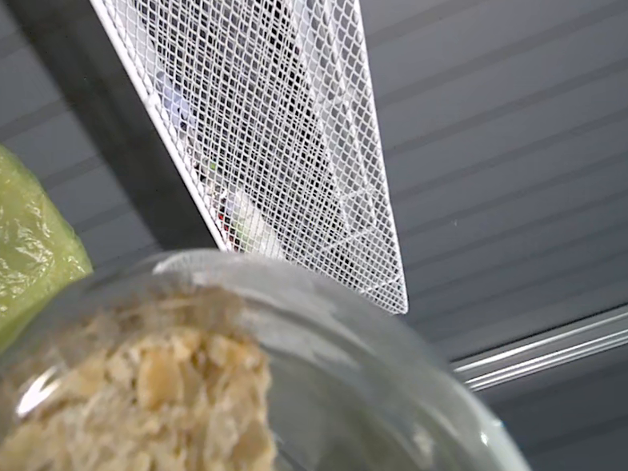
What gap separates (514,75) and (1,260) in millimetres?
417

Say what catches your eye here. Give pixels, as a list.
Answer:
- small clear glass jar (409, 462)

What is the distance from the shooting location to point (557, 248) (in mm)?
687

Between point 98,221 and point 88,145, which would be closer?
point 88,145

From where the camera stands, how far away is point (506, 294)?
0.731 meters

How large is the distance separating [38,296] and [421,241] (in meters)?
0.434

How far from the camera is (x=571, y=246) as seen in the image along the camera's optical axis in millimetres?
691

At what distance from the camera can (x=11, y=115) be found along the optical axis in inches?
14.00

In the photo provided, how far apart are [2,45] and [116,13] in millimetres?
173

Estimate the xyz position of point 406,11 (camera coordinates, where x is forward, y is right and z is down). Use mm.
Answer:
(408, 62, -152)

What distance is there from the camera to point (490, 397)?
82.4 centimetres

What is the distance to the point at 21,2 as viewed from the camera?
1.004 feet

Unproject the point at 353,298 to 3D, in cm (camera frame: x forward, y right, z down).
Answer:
(9.0, 0.5, 0.9)

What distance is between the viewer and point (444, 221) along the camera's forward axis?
59.2 cm

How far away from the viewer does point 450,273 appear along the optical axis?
66.5cm

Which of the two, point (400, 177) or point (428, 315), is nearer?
point (400, 177)

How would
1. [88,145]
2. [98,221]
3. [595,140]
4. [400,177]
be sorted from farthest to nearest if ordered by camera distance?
[595,140] > [400,177] > [98,221] > [88,145]

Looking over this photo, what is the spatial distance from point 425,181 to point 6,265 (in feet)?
1.311
